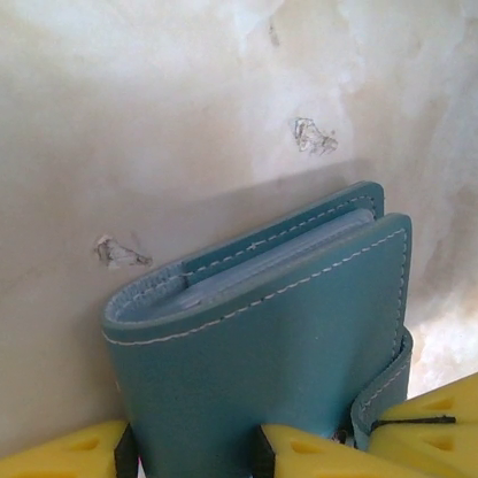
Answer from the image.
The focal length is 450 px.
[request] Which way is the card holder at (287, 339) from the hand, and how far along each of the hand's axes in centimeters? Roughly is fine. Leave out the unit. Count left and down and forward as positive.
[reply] (-2, -2, 0)
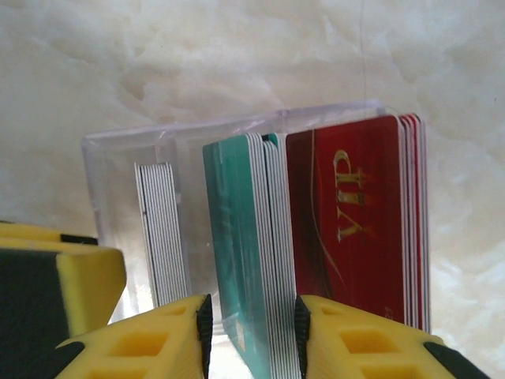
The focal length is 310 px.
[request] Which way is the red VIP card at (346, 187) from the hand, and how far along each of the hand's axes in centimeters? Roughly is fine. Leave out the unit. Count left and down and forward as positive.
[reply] (-3, -3, 2)
